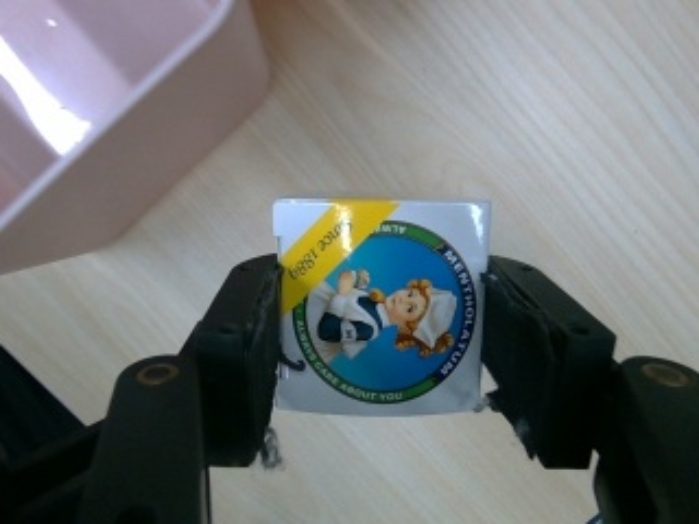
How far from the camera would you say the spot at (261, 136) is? Depth: 25.3 centimetres.
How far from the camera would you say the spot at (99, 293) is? Depth: 26.0 centimetres.
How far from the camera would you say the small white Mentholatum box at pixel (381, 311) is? Depth: 9.6 centimetres.
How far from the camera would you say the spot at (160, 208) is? Depth: 25.6 centimetres.
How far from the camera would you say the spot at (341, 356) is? Depth: 9.8 centimetres.
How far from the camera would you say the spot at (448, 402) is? Depth: 9.9 centimetres.
